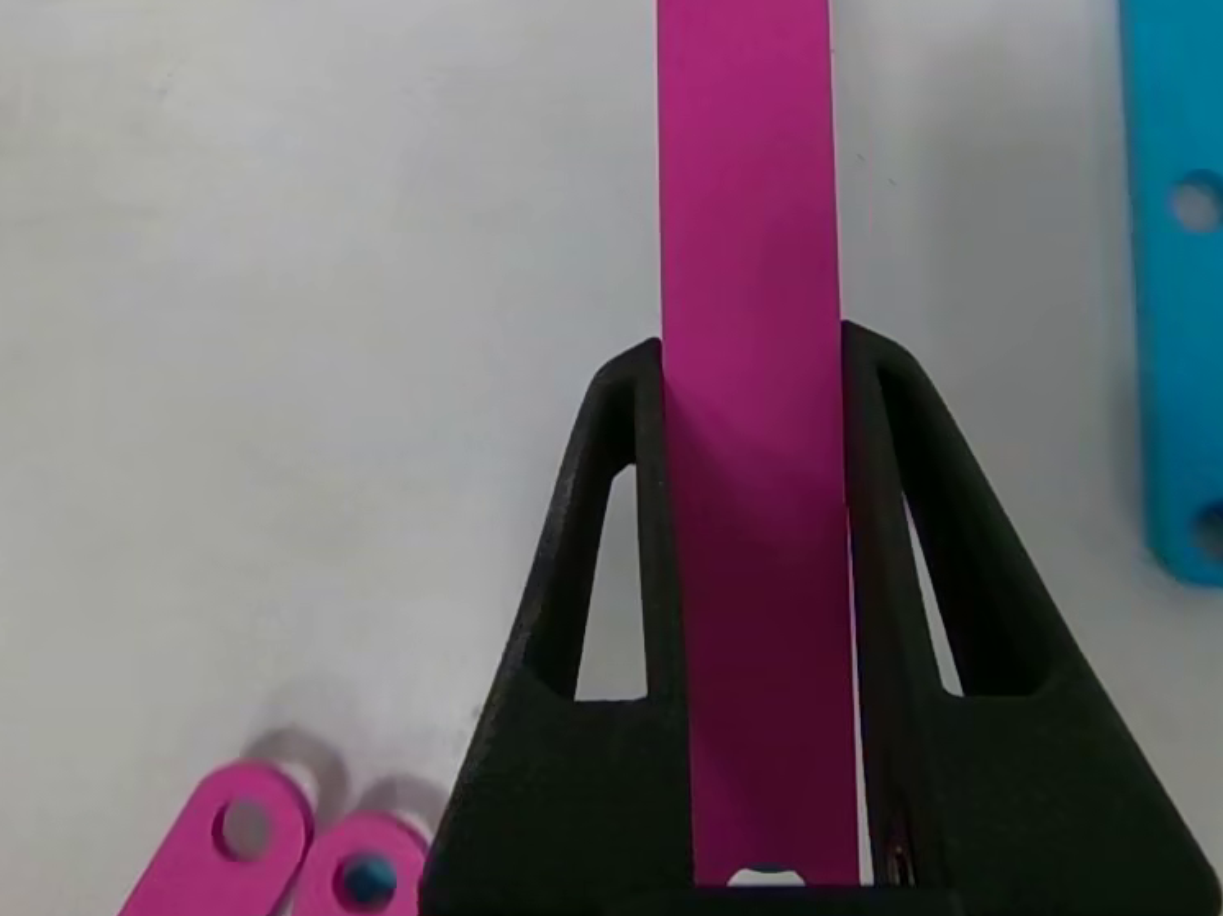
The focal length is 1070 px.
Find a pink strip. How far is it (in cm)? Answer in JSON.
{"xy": [750, 253], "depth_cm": 12.0}
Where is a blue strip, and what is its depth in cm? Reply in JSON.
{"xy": [1209, 397], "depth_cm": 15.6}
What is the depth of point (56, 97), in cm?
19.2
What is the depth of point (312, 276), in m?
0.18
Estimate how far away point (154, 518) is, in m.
0.18
